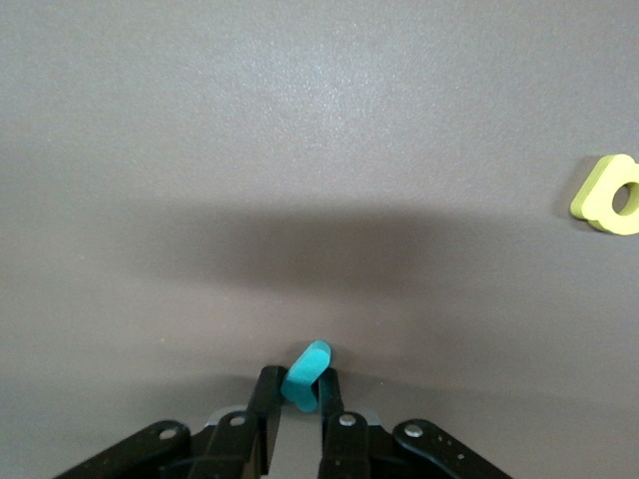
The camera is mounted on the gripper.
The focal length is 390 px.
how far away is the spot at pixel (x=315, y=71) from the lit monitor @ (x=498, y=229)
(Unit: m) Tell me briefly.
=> I can't find the lit monitor in this picture.
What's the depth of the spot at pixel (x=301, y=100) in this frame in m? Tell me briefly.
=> Looks like 0.135 m.
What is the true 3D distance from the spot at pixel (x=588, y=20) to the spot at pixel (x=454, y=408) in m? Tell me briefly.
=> My estimate is 0.148 m.
